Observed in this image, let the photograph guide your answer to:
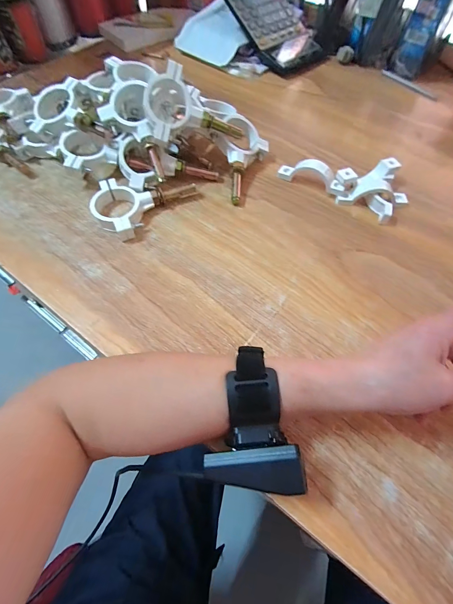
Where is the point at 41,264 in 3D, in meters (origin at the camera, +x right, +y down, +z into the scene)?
(-0.204, -0.042, 0.332)

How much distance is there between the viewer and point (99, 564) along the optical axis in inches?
15.61

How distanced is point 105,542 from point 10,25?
846 mm

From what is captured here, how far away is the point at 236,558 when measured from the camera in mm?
779

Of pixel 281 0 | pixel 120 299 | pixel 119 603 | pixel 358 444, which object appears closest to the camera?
pixel 358 444

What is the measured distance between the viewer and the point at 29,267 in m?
0.330

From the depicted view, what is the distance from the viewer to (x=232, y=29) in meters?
0.571

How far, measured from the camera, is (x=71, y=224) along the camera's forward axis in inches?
14.21

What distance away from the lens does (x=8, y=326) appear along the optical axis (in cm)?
123.7

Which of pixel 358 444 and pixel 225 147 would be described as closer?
pixel 358 444

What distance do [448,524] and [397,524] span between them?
0.039m

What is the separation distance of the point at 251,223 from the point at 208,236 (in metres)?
0.055

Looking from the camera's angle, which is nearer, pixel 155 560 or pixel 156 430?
pixel 156 430

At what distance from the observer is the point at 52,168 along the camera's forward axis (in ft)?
1.363

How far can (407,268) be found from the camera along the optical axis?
13.46 inches

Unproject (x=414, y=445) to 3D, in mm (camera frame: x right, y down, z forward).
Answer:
(156, 119, 250)

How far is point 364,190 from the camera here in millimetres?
383

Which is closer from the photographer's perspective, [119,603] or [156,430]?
[156,430]

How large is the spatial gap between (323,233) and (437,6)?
47.5 centimetres

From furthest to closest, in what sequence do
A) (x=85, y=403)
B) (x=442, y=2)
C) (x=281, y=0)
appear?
(x=281, y=0)
(x=442, y=2)
(x=85, y=403)

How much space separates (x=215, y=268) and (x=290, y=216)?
4.83 inches

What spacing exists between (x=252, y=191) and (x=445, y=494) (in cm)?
36.5

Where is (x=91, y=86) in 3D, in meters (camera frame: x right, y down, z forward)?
(-0.191, -0.305, 0.428)
